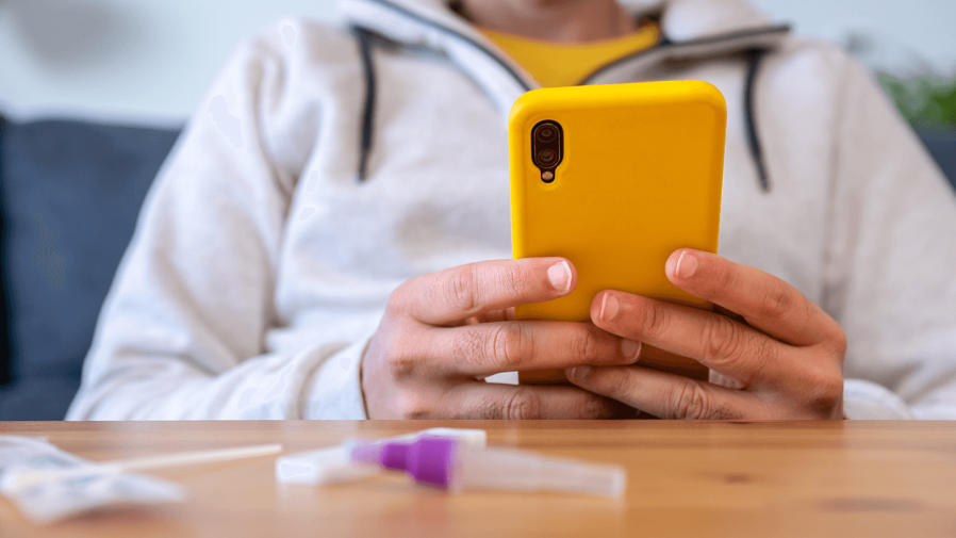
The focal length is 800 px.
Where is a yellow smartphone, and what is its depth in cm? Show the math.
Location: (616, 192)
Opposite edges: (565, 379), (633, 83)
Apparent size = √((633 − 565)² + (379 − 83)²) = 304 px
Physical size ≈ 11.3 cm
Depth = focal length × physical size ÷ apparent size = 800 × 11.3 ÷ 304 = 29.7 cm
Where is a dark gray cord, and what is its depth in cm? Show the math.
Location: (368, 99)
Opposite edges: (364, 180), (366, 30)
Apparent size = √((366 − 364)² + (180 − 30)²) = 150 px
Physical size ≈ 9.9 cm
Depth = focal length × physical size ÷ apparent size = 800 × 9.9 ÷ 150 = 52.8 cm
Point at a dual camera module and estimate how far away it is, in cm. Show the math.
Location: (547, 148)
Opposite edges: (547, 119), (547, 182)
Apparent size = 182 − 119 = 63 px
Physical size ≈ 2.3 cm
Depth = focal length × physical size ÷ apparent size = 800 × 2.3 ÷ 63 = 29.2 cm
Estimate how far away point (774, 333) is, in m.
0.330
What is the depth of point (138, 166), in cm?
67.4
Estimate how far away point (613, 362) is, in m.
0.320
